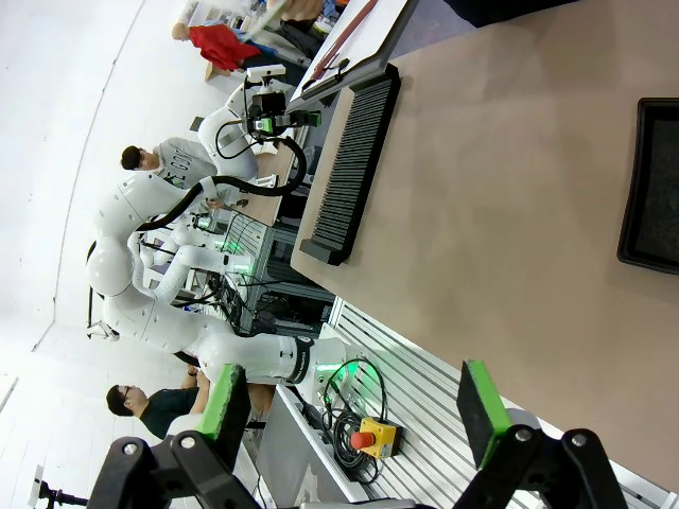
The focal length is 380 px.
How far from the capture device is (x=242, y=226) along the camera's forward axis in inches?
94.86

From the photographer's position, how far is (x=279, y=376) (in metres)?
0.952

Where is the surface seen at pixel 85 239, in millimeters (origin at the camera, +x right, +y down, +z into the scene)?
(-3483, -309, 4373)

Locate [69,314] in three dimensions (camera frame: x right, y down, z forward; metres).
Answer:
(-3.889, 0.752, 4.449)

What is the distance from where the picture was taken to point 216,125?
28.40 inches

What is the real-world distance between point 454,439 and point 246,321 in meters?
1.542

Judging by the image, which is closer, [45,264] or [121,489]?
[121,489]

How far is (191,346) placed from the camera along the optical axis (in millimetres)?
840

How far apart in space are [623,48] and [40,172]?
18.475 feet

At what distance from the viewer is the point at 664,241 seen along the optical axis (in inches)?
11.21

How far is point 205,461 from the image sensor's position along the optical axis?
0.083 metres

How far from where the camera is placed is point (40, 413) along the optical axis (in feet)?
8.487

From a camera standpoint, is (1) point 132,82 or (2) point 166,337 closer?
(2) point 166,337

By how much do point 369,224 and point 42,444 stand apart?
11.089ft

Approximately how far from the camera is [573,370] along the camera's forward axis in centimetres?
36.1

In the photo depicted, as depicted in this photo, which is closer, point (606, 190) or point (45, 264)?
point (606, 190)

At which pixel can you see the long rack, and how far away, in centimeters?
[349, 159], 89.3 centimeters

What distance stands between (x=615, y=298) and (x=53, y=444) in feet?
12.221
